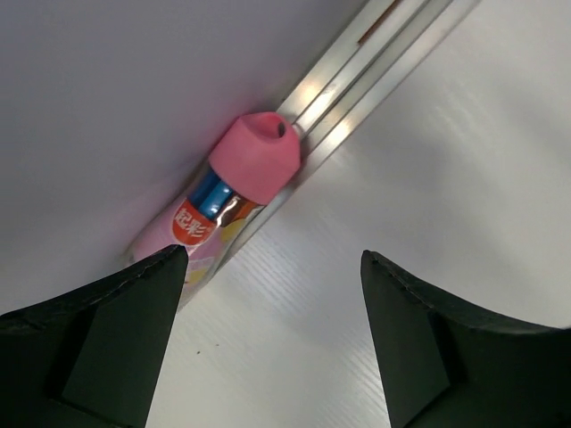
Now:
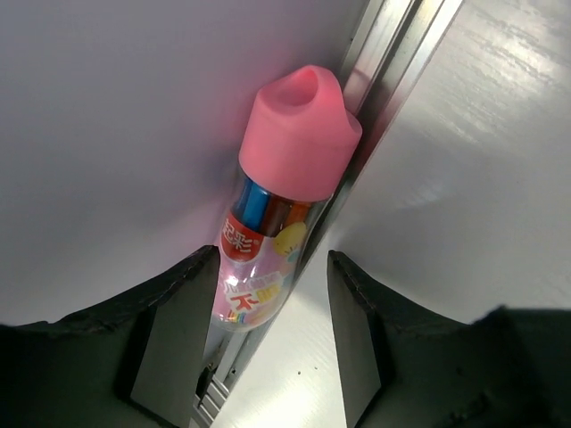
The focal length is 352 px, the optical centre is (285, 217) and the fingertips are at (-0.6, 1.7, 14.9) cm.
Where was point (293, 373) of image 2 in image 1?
[190, 352]
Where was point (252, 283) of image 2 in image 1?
[192, 265]
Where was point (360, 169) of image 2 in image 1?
[291, 191]
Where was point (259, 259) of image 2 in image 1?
[205, 243]
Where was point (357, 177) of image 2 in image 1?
[289, 197]
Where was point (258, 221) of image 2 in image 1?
[215, 213]
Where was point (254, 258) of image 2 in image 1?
[202, 242]
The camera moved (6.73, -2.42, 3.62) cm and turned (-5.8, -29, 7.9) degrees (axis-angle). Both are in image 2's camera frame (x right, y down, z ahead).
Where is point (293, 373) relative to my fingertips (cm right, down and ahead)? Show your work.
Same point in image 1: (190, 352)
Lens distortion: small
Corrected for the turn = (190, 352) rotated by (5.8, 29, -7.9) degrees = (389, 312)
Disparity in x = 389 - 293 = 96 px
Pixels from centre = 389 - 285 = 104 px
Depth = (focal length × move right - pixels from centre × move ahead) / disparity = (352 × 6.73 - 104 × 3.62) / 96 = (2368.96 - 376.48) / 96 = 1992.48 / 96 = 20.8 cm
Right of the camera = (x - centre x) × depth / focal length = (293 - 285) × 20.8 / 352 = 0.5 cm
Down from the camera = (y - centre y) × depth / focal length = (373 - 217) × 20.8 / 352 = 9.2 cm
Offset = (right, down, depth) - fingertips = (0.5, 9.2, 20.8) - (-0.6, 1.7, 14.9) = (1.1, 7.5, 5.9) cm
Between the fingers? no
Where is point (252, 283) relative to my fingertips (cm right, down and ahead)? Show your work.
Same point in image 1: (192, 265)
Lens distortion: small
Corrected for the turn = (192, 265) rotated by (5.8, 29, -7.9) degrees = (379, 228)
Disparity in x = 379 - 252 = 127 px
Pixels from centre = 379 - 285 = 94 px
Depth = (focal length × move right - pixels from centre × move ahead) / disparity = (352 × 6.73 - 94 × 3.62) / 127 = (2368.96 - 340.28) / 127 = 2028.68 / 127 = 16.0 cm
Right of the camera = (x - centre x) × depth / focal length = (252 - 285) × 16.0 / 352 = -1.5 cm
Down from the camera = (y - centre y) × depth / focal length = (283 - 217) × 16.0 / 352 = 3.0 cm
Offset = (right, down, depth) - fingertips = (-1.5, 3.0, 16.0) - (-0.6, 1.7, 14.9) = (-0.9, 1.3, 1.1) cm
Between the fingers? maybe
